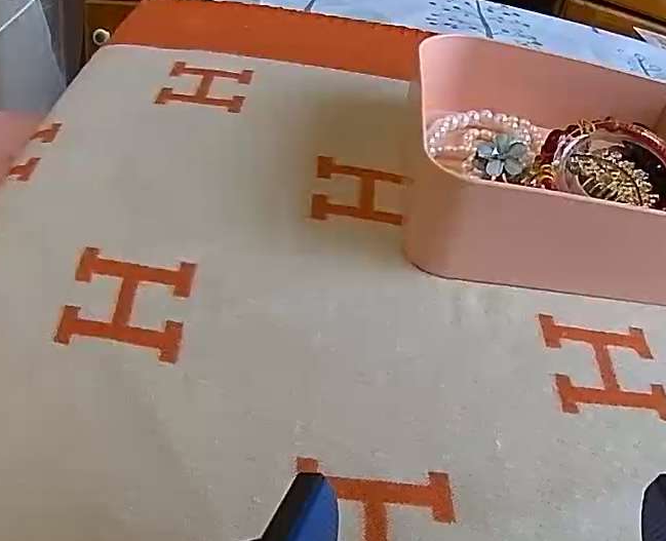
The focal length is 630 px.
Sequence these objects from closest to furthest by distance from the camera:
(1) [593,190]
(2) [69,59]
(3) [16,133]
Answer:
(1) [593,190] → (3) [16,133] → (2) [69,59]

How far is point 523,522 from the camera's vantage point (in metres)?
0.168

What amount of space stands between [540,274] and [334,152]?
0.111 metres

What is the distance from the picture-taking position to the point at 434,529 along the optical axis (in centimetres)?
16.5

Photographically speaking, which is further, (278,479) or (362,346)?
(362,346)

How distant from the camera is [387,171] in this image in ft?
0.918

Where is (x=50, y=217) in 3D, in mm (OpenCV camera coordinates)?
(-117, -23, 240)

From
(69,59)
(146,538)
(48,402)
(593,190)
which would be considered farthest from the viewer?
(69,59)

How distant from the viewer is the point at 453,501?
0.564 feet

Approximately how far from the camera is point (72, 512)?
159 mm

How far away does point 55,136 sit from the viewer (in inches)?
10.96

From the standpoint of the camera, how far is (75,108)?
0.296 m

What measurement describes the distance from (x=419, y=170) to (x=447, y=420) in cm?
8.6

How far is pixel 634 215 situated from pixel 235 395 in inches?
5.91

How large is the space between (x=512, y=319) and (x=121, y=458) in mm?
144

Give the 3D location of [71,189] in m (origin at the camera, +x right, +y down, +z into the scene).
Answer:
(-0.113, -0.036, 0.253)

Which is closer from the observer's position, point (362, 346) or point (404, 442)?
point (404, 442)

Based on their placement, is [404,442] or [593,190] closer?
[404,442]

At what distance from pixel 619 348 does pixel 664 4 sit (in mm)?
913

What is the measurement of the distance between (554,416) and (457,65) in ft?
0.610

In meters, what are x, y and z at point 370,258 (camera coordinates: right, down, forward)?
(0.014, -0.005, 0.240)

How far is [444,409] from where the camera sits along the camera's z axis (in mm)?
194

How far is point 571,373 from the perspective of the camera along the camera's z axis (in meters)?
0.209
